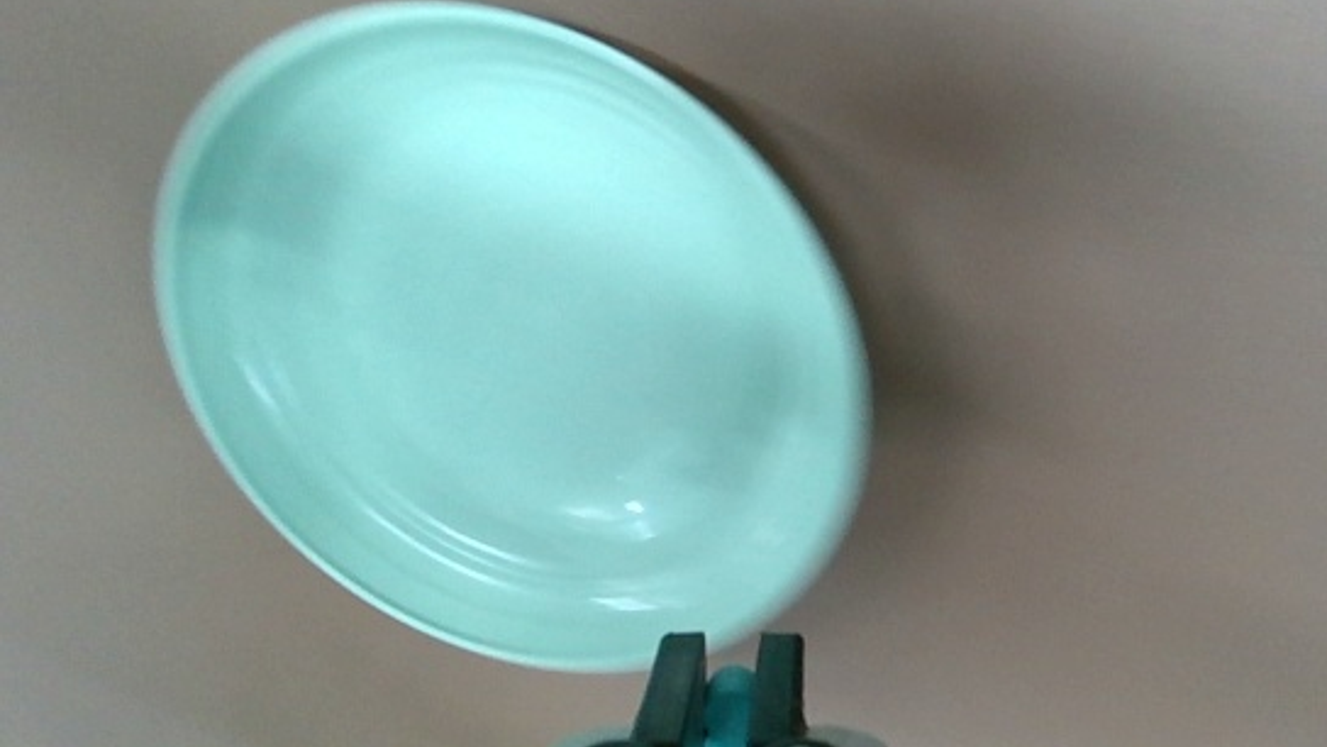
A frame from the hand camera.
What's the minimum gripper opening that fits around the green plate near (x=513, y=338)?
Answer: 0.200 m
